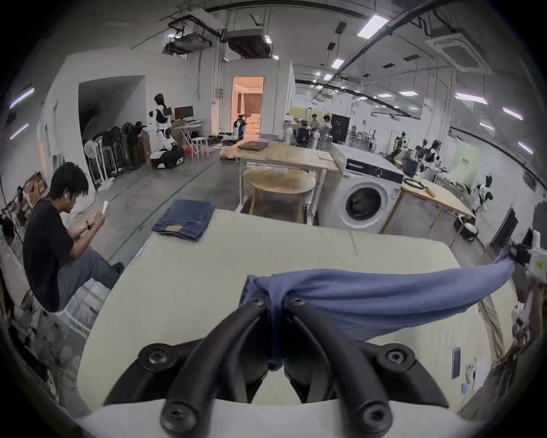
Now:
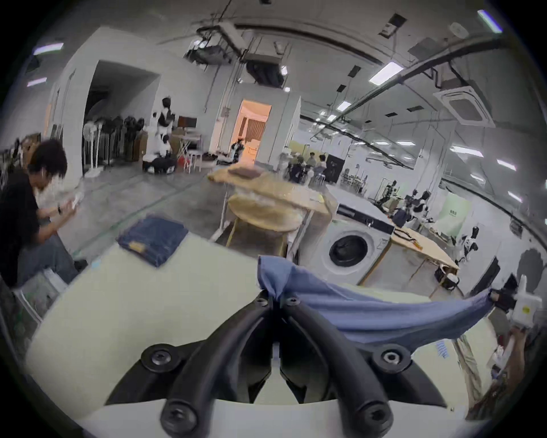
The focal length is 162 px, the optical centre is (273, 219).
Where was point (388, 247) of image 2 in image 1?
[401, 197]
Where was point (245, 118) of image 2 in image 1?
[240, 94]
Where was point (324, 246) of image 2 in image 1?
[340, 201]
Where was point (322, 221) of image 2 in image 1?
[334, 179]
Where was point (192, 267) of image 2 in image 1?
[226, 234]
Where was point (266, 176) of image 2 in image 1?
[273, 145]
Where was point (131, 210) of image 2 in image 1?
[153, 206]
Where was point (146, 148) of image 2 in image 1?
[150, 148]
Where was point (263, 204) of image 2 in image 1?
[276, 172]
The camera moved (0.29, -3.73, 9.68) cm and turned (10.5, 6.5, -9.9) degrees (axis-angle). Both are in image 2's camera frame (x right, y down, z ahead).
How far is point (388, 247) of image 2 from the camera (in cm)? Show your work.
Match in image 1: (401, 197)
Lens distortion: too large to triangulate
Depth by eye: about 127.6 cm
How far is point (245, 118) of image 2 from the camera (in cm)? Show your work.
Match in image 1: (240, 94)
Lens distortion: too large to triangulate
Depth by eye: about 534.0 cm
